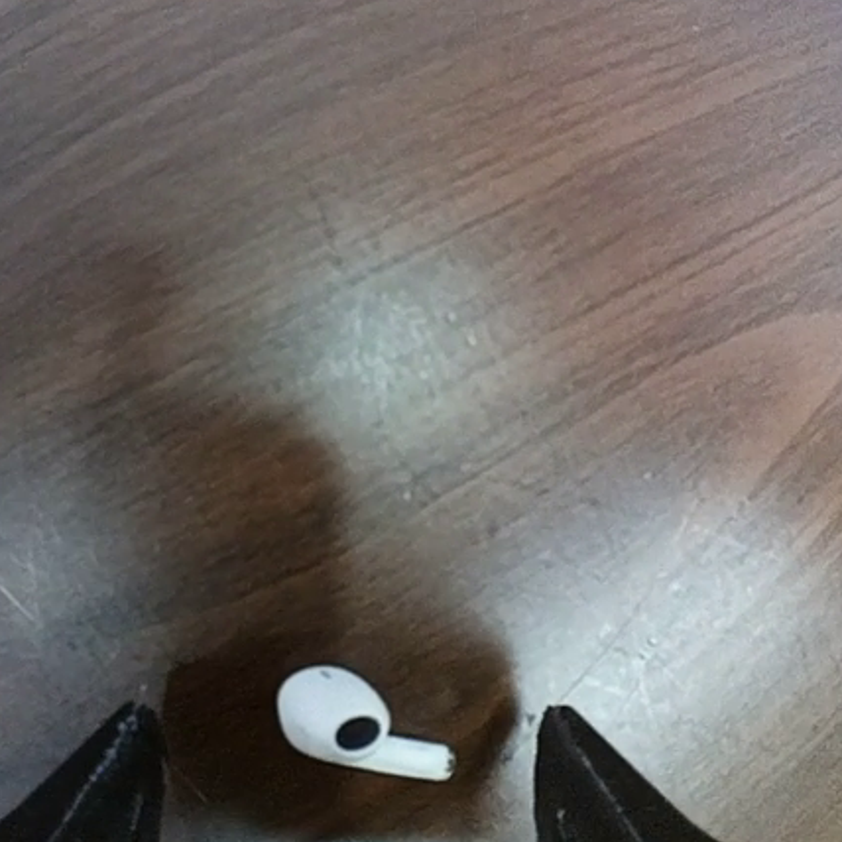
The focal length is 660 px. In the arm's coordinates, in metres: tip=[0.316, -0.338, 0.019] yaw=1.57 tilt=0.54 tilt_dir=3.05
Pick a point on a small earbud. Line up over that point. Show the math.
Small earbud: at (335, 719)
Where the gripper would land: (346, 727)
Offset right in the picture ≈ -0.002 m
Offset up in the picture ≈ 0.002 m
Picture right, in the arm's axes = (cos(yaw), sin(yaw)) = (cos(1.57), sin(1.57)) = (0.001, 1.000)
Picture up, in the arm's axes = (-sin(yaw), cos(yaw)) = (-1.000, 0.001)
Move = offset right * picture right + offset up * picture up = -0.002 * (0.001, 1.000) + 0.002 * (-1.000, 0.001) = (-0.002, -0.002) m
Goal = tip + move = (0.316, -0.338) + (-0.002, -0.002) = (0.314, -0.340) m
Length of the move = sqrt((-0.002)^2 + (-0.002)^2) = 0.003 m
Lined up before the move (within 0.02 m)? 0.003 < 0.02, so yes
